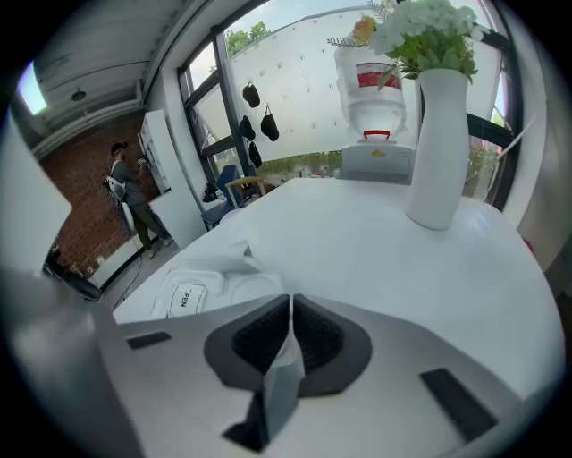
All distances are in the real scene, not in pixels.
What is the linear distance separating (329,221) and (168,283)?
0.865 feet

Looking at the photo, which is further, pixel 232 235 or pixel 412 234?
pixel 232 235

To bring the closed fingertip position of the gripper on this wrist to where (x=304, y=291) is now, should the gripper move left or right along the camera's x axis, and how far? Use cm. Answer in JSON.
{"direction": "right", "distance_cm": 2.3}

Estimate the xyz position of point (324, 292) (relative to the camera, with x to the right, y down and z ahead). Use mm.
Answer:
(38, 70, 134)

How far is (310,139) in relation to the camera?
41.64 inches

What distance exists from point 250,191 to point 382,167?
126.1 centimetres

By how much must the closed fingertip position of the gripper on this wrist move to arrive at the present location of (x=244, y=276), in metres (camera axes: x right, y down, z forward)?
(-0.041, 0.000, 0.028)

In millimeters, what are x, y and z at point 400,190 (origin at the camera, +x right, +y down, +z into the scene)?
(298, -96, 293)

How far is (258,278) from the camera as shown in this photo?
0.138 meters

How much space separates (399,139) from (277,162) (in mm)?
1152

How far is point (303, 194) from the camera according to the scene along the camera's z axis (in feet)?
1.191

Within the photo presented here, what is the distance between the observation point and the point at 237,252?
5.94 inches

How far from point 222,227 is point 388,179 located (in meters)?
0.601

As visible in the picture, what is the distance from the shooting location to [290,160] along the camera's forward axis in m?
1.270

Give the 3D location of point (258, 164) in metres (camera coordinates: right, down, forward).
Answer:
(-0.350, -0.718, 1.435)

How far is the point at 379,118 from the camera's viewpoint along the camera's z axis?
38.1cm

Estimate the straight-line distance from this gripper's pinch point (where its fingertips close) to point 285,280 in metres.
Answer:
0.050

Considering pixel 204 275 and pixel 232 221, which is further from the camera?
pixel 232 221

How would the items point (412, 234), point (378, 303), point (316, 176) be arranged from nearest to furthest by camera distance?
point (378, 303) → point (412, 234) → point (316, 176)

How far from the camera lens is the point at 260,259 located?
19.1 centimetres

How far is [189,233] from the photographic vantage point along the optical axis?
5.809ft

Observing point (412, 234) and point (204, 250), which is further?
point (204, 250)

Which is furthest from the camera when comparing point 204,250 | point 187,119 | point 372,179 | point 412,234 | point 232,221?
point 187,119

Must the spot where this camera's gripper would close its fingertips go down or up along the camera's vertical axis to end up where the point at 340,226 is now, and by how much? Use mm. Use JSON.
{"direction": "up", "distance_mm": 53}

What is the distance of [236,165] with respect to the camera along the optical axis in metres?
1.220

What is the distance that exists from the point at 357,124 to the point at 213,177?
7.038 ft

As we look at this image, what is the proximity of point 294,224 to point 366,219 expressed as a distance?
0.134 metres
